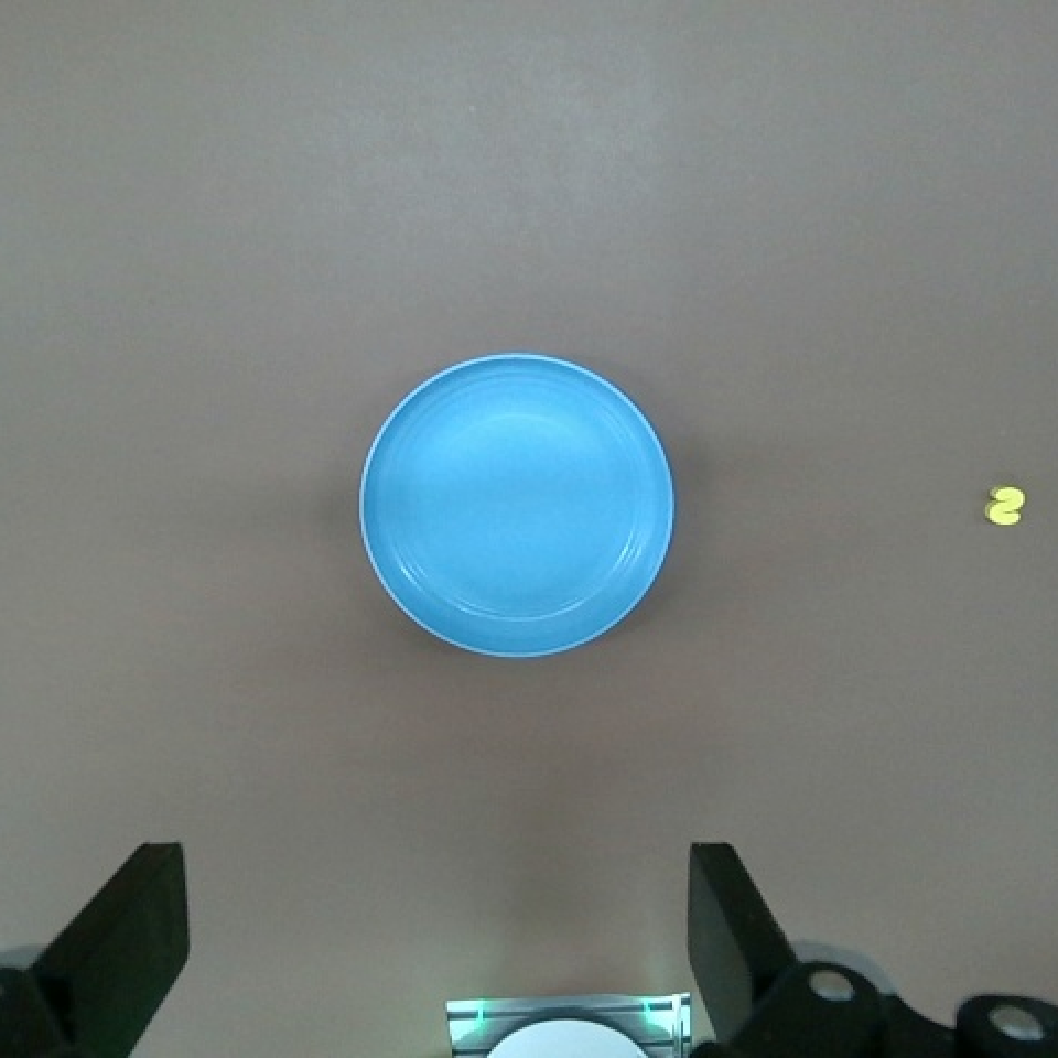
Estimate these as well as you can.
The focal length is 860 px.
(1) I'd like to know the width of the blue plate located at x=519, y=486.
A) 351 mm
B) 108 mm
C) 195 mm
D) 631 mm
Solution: C)
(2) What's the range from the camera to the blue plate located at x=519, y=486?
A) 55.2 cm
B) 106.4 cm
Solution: A)
